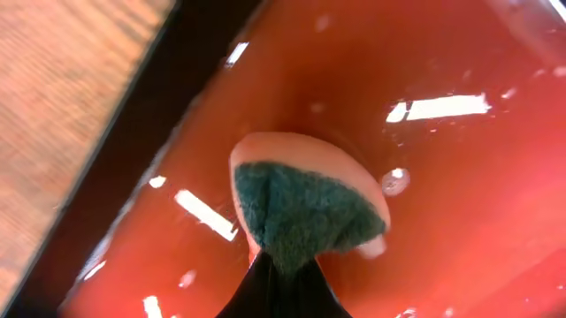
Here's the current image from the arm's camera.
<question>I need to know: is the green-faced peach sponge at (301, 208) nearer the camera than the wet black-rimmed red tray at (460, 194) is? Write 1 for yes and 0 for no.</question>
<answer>1</answer>
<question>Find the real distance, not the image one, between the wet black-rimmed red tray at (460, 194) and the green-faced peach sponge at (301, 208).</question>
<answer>0.072 m</answer>
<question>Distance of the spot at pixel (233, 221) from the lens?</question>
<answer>0.129 m</answer>
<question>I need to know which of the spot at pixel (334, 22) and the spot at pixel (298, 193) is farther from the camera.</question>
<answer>the spot at pixel (334, 22)</answer>
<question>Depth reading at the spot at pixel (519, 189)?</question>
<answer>0.107 m</answer>
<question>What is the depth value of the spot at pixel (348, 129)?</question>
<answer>0.110 m</answer>
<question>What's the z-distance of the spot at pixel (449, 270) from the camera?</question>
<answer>0.121 m</answer>
